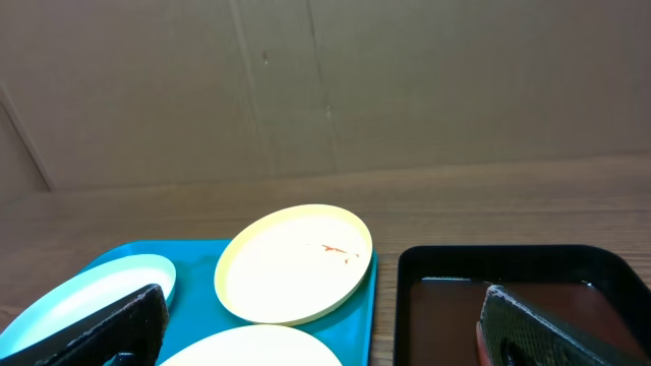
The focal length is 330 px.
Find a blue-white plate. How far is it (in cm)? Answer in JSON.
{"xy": [107, 283], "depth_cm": 43.6}
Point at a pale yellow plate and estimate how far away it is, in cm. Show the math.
Pixel: (292, 264)
Edges: (217, 291), (370, 240)
Size in the image = sqrt((370 - 217)**2 + (291 - 240)**2) = 161 px
Real size ~ 18.1 cm
Depth = focal length * real size / size in the image = 330 * 18.1 / 161 = 37.1 cm
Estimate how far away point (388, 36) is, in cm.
53.9
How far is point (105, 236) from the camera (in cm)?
59.2
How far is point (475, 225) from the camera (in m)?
0.42
